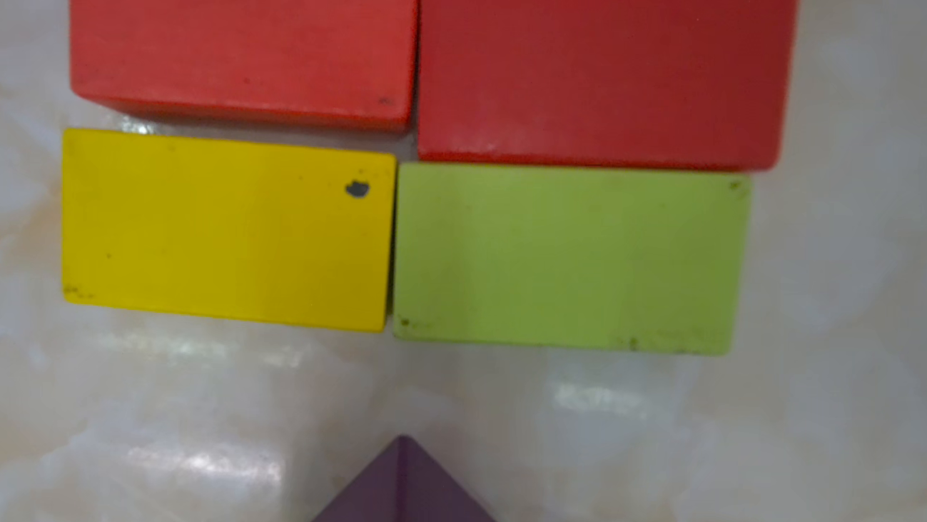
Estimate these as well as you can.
Prompt: I want to know how far the green brick located at (596, 258) is from the camera. I need it in m.
Response: Relative to the camera, the green brick located at (596, 258) sits at a depth of 0.085 metres.

Prompt: What's the real length of the green brick located at (596, 258), longest dimension (m)?
Response: Measured end to end, the green brick located at (596, 258) is approximately 0.061 metres.

